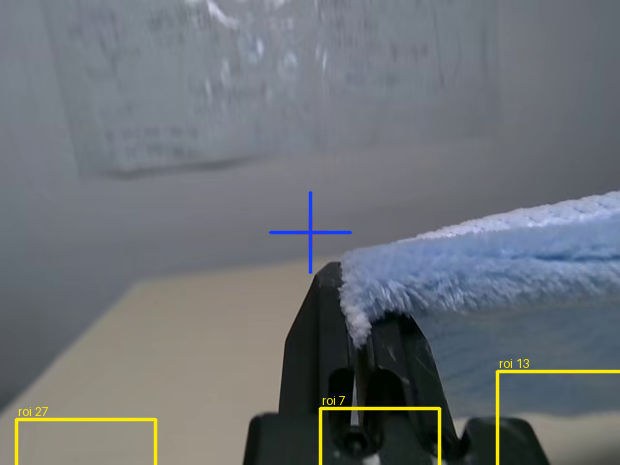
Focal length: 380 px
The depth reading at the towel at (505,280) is 4 inches.
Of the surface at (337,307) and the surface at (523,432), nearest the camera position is the surface at (523,432).
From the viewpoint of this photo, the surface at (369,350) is 3 inches away.
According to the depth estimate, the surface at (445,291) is 4 inches from the camera.
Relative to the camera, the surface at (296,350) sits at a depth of 3 inches.
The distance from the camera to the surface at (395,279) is 4 inches.
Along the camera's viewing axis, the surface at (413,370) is 3 inches out.
